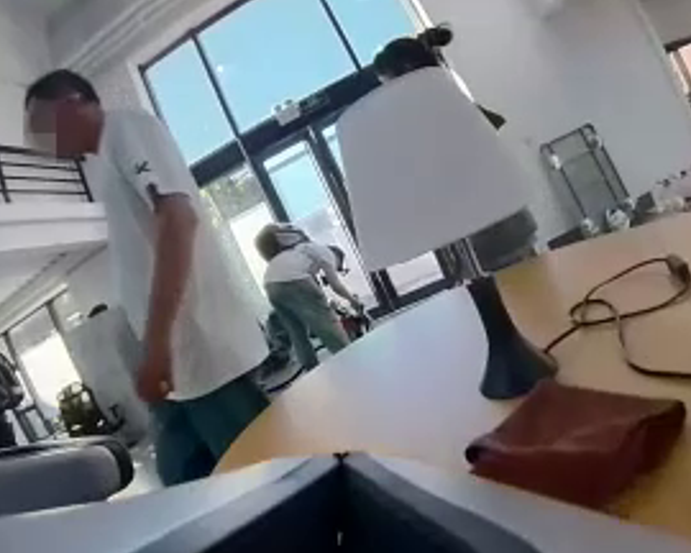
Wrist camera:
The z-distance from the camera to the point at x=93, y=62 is 402.8 centimetres.
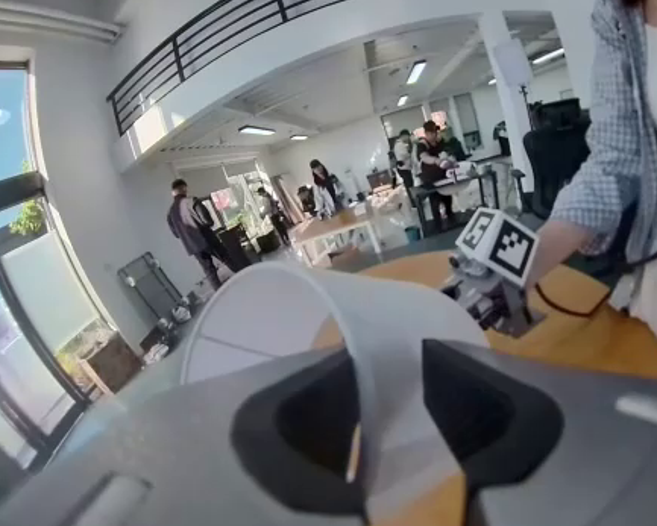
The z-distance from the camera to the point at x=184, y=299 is 338.8 centimetres.
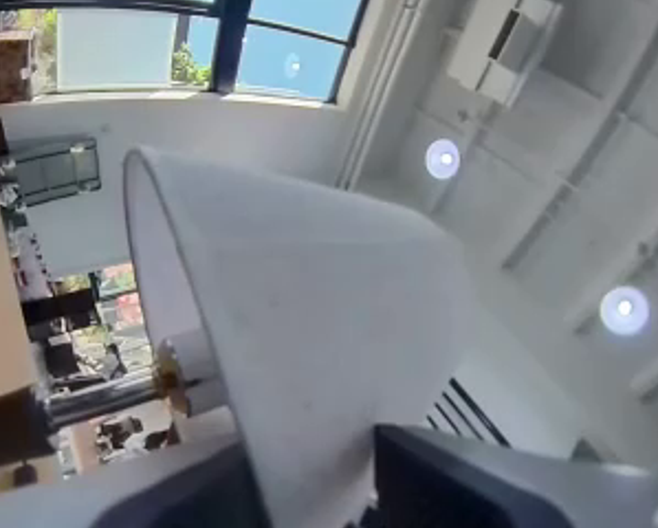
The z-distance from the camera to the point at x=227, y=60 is 335.5 centimetres.
